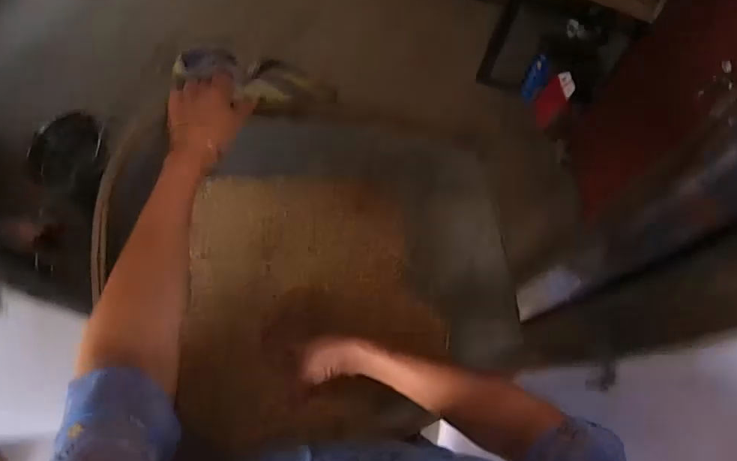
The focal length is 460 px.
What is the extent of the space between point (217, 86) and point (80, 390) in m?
0.352

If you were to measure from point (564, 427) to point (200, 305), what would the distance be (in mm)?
478

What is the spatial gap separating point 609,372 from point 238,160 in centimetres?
59.5

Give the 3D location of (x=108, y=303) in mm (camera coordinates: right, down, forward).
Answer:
(-201, 53, 316)

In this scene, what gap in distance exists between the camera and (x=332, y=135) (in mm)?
712

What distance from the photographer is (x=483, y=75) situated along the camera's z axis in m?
1.841

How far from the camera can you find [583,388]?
524 millimetres

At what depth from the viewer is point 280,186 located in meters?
0.671

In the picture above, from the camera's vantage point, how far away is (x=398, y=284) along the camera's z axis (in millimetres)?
610

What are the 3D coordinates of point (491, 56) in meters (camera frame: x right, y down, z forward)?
(0.529, -0.741, 1.823)

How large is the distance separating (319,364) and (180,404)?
191mm

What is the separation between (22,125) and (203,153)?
1.499 metres

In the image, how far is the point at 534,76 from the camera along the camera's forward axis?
1.771 meters

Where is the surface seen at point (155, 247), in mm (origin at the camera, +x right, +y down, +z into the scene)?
(-175, 11, 354)

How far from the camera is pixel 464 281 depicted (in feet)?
1.994

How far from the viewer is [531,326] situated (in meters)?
0.582

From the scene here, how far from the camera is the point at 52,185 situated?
133.1 cm
